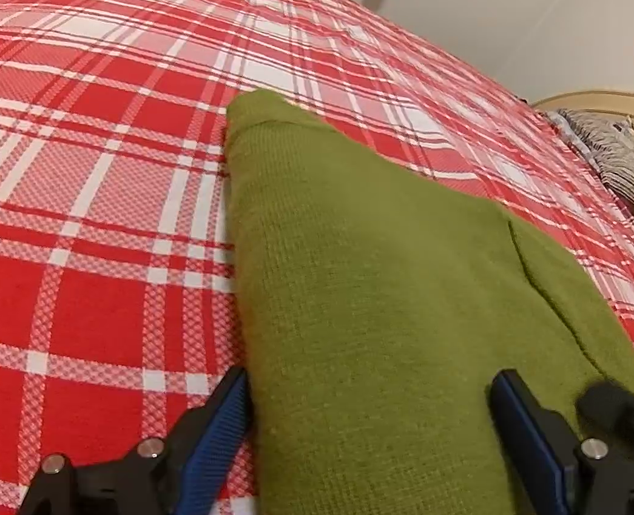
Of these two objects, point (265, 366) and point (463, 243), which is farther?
point (463, 243)

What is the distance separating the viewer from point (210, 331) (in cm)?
12.1

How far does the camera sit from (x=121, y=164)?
0.490 ft

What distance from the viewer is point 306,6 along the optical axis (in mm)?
554

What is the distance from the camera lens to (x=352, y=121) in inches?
11.24

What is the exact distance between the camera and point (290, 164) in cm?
14.6

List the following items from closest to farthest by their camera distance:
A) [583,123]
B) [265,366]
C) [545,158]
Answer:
[265,366] → [545,158] → [583,123]

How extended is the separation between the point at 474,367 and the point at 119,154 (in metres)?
0.173

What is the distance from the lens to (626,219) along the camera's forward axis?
78.8cm

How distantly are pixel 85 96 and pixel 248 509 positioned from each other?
21.0 centimetres

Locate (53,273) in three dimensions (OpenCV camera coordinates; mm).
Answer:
(-92, 4, 104)

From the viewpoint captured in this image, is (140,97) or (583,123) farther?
(583,123)

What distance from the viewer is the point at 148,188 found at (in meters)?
0.149

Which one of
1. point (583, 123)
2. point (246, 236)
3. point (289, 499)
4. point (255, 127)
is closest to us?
point (289, 499)

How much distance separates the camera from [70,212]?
122 mm

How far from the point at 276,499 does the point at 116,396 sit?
5.4 centimetres

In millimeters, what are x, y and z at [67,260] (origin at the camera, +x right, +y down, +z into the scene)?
(-89, 0, 110)

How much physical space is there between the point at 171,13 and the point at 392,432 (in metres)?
0.393

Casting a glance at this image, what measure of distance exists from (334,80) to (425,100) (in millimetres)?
162

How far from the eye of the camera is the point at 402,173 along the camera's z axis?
0.198 meters

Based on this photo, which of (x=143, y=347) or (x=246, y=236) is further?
(x=246, y=236)

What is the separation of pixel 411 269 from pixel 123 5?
36.9 cm

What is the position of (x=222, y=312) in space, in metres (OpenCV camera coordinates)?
(-0.034, 0.019, 0.128)
